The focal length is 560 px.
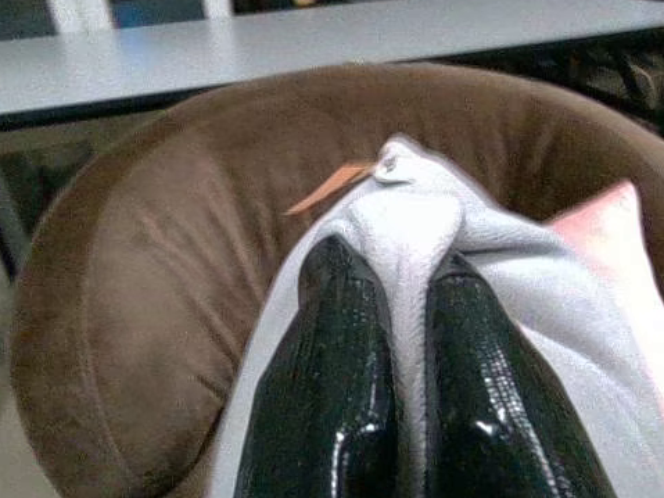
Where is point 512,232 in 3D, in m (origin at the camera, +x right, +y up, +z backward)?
(0.037, 0.003, -0.114)

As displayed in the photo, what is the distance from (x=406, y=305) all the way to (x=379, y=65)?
0.789 meters

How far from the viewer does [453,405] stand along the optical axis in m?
0.063

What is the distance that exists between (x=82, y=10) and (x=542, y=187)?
1.081m

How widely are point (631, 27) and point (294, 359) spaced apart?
1100 millimetres

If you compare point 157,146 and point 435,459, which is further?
point 157,146

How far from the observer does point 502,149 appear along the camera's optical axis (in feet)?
2.468

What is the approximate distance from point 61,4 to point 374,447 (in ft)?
4.679

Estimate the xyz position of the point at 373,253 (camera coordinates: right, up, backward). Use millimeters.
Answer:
(6, -1, -87)

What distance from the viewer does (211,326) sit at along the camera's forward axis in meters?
0.673

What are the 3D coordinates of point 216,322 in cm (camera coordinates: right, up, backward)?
(-13.7, -8.7, -67.9)

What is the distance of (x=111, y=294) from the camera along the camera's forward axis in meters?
0.573

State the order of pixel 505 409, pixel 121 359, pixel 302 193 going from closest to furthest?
pixel 505 409
pixel 121 359
pixel 302 193

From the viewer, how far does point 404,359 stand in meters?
0.075

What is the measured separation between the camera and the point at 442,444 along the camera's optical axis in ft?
0.209

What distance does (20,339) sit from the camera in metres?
0.544

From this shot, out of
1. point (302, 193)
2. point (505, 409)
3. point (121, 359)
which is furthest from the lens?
point (302, 193)

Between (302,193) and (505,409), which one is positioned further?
(302,193)

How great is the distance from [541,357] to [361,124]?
0.712 metres

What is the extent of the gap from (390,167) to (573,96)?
74.2 cm

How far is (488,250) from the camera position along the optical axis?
0.367 feet

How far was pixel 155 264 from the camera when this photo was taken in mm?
619
